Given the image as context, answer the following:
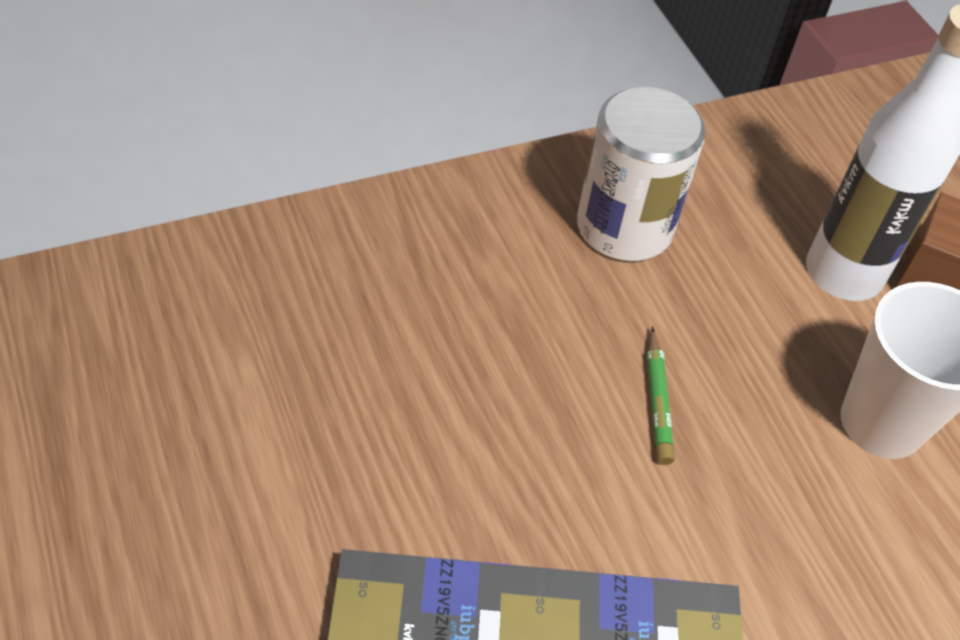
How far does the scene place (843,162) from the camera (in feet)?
3.037

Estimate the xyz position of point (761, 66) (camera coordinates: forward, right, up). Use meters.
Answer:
(2.148, 0.531, 0.478)

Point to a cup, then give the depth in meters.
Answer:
[893,392], 0.697 meters

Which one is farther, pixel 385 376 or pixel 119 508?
pixel 385 376

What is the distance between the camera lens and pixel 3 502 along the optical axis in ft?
2.264

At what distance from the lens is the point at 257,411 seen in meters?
0.742

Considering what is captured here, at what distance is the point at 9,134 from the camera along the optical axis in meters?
2.096

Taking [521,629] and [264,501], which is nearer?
[521,629]

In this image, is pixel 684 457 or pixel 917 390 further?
pixel 684 457

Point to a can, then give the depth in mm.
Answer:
(639, 172), 767 mm

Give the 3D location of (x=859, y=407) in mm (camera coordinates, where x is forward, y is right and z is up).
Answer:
(738, 246, -57)

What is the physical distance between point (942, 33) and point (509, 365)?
34.1cm

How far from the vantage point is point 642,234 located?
81.6cm

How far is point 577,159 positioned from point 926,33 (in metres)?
1.336

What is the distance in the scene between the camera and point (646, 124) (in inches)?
30.46

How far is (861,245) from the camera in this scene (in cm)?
79.3

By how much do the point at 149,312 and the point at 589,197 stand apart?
319 millimetres

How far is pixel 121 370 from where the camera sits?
753 millimetres

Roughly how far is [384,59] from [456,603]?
178.8 centimetres
